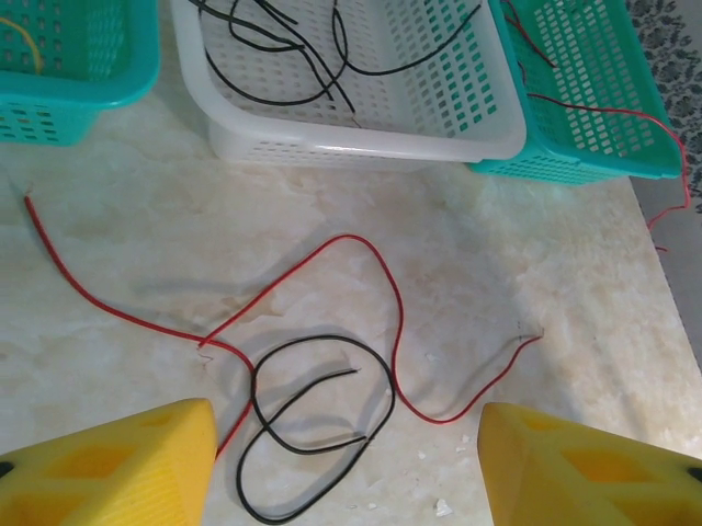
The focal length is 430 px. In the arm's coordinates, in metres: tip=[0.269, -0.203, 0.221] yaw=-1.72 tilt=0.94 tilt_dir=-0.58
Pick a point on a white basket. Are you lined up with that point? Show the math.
White basket: at (452, 109)
Going straight down, the gripper lands at: (178, 428)
Error right in the image ≈ 0.185 m
Error up in the image ≈ 0.269 m
Image right, in the arm's axes = (cos(yaw), sin(yaw)) = (cos(-1.72), sin(-1.72)) = (-0.149, -0.989)
Image up, in the arm's axes = (-sin(yaw), cos(yaw)) = (0.989, -0.149)
Move = error right × image right + error up × image up = 0.185 × (-0.149, -0.989) + 0.269 × (0.989, -0.149) = (0.238, -0.223) m
Goal = tip + move = (0.269, -0.203) + (0.238, -0.223) = (0.507, -0.426) m
Distance to move = √(0.238² + (-0.223)²) = 0.326 m
Lined up (within 0.02 m)? 0.326 ≥ 0.02, so no
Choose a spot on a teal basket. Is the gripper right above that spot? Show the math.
Teal basket: at (99, 44)
Going straight down, the gripper lands at: (178, 428)
Error right in the image ≈ -0.087 m
Error up in the image ≈ 0.220 m
Image right, in the arm's axes = (cos(yaw), sin(yaw)) = (cos(-1.72), sin(-1.72)) = (-0.149, -0.989)
Image up, in the arm's axes = (-sin(yaw), cos(yaw)) = (0.989, -0.149)
Move = error right × image right + error up × image up = -0.087 × (-0.149, -0.989) + 0.220 × (0.989, -0.149) = (0.231, 0.053) m
Goal = tip + move = (0.269, -0.203) + (0.231, 0.053) = (0.500, -0.150) m
Distance to move = √(0.231² + 0.053²) = 0.237 m
Lined up (within 0.02 m)? 0.237 ≥ 0.02, so no
